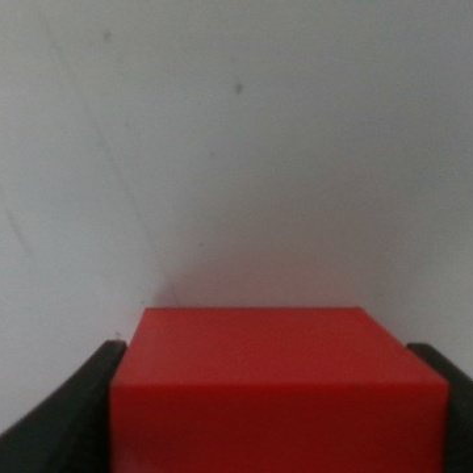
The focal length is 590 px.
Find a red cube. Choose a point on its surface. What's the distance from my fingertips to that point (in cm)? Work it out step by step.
Where the fingertips would meet: pixel (256, 399), depth ≈ 11.9 cm
Red cube: pixel (259, 389), depth ≈ 9.0 cm
Forward = object depth − fingertip depth = 9.0 − 11.9 = -2.9 cm
Right of the fingertips ≈ -0.1 cm
Down from the fingertips ≈ -0.9 cm
Total distance = √(forward² + right² + down²) = √((-2.9)² + (-0.1)² + (-0.9)²) = 3.0 cm
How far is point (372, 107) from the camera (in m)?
0.13
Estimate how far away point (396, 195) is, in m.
0.13
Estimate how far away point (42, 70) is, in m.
0.13
